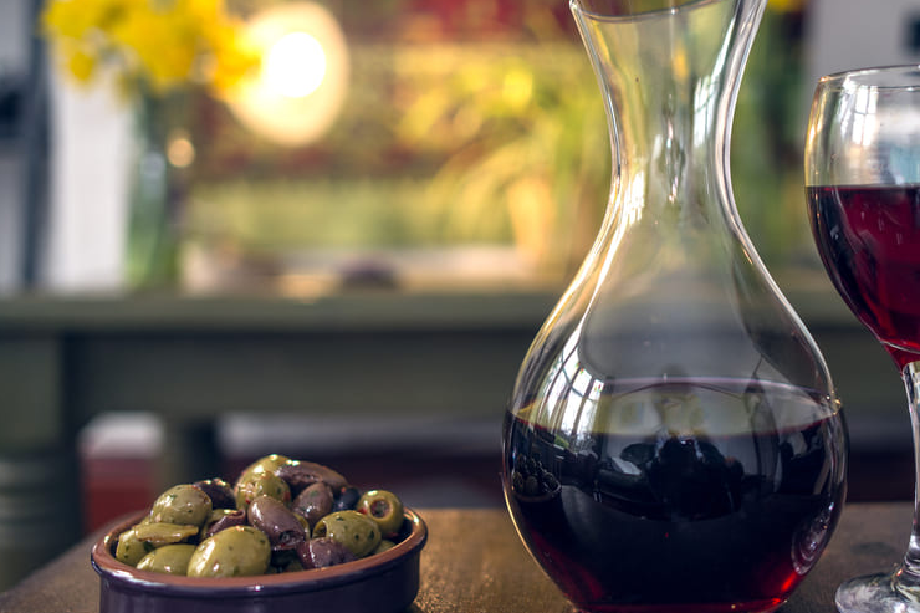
Sanity check: how long is the green olive at (231, 553) really? Give it in inches.

1.1 in

I'd like the distance from the camera to the glass carafe at (676, 336). Give it in inches.

22.2 in

